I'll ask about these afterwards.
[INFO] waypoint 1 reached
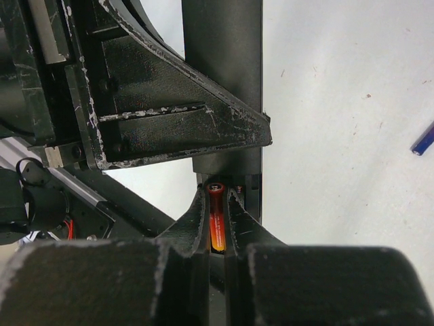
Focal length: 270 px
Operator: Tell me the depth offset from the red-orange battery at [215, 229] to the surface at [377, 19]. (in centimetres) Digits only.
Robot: 17.1
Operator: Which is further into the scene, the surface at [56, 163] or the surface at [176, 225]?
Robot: surface at [56, 163]
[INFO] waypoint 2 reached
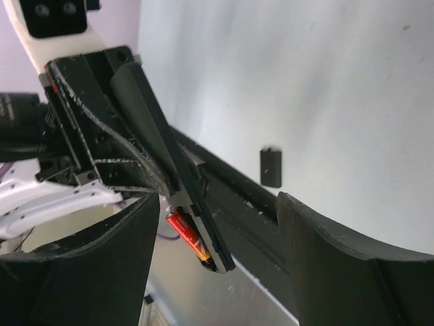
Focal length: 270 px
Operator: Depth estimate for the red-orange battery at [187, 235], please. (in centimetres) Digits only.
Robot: 18.5
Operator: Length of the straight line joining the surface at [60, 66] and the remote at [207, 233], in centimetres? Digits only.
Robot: 14.9
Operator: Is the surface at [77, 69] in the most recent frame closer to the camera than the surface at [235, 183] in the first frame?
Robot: No
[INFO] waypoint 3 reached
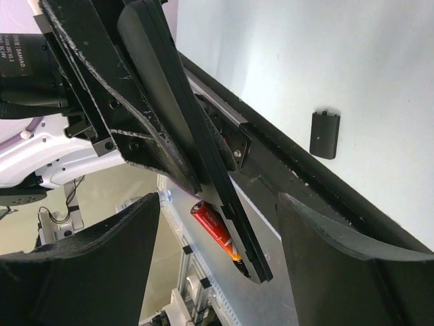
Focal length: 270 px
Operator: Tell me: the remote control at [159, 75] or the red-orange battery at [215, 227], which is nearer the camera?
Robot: remote control
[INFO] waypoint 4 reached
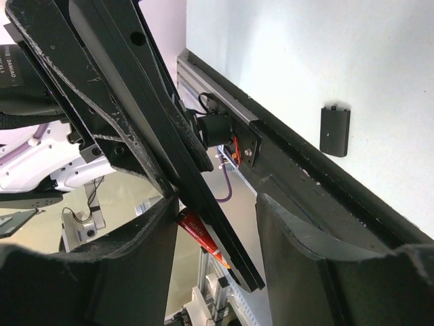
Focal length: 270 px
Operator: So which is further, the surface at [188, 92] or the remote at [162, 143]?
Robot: surface at [188, 92]
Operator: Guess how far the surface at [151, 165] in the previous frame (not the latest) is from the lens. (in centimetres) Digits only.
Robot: 15.9
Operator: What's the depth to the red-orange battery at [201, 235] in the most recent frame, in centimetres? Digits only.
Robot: 13.7
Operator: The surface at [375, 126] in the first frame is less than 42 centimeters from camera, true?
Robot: Yes
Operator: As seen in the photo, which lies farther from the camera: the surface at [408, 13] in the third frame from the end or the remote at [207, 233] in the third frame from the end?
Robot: surface at [408, 13] in the third frame from the end
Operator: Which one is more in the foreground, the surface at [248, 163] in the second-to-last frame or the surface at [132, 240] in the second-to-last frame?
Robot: surface at [132, 240] in the second-to-last frame
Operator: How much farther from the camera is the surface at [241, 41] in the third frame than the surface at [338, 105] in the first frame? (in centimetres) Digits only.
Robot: 13.3
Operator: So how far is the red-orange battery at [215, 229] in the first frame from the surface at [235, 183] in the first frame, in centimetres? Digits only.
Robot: 2.7
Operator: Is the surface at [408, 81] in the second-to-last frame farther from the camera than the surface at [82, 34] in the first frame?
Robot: Yes
